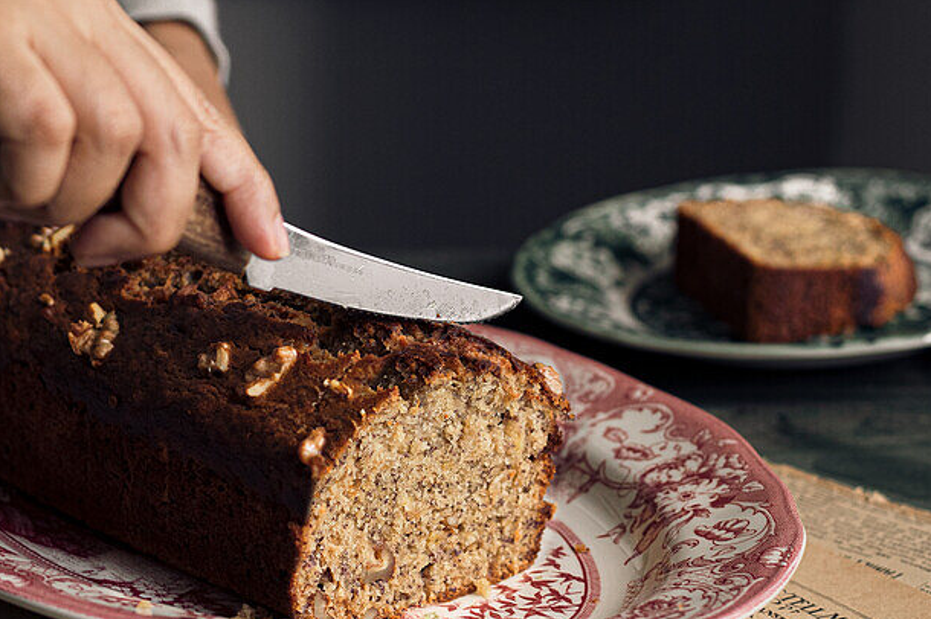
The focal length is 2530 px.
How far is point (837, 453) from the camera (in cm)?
93.5
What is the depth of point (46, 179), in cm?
73.2
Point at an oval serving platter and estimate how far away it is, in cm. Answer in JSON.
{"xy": [576, 602], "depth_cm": 80.6}
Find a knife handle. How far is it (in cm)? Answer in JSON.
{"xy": [197, 229], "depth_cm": 79.8}
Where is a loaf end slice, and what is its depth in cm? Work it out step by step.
Pixel: (791, 267)
Edge pixels: (675, 250), (916, 287)
Span in pixels = sqrt((916 - 675)^2 + (287 - 250)^2) = 244 px
Physical span: about 10.3 cm
Distance from the camera = focal length * physical span / span in pixels = 2530 * 10.3 / 244 = 106.8 cm
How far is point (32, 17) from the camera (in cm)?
72.3
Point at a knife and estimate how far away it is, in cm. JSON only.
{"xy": [307, 259], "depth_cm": 81.0}
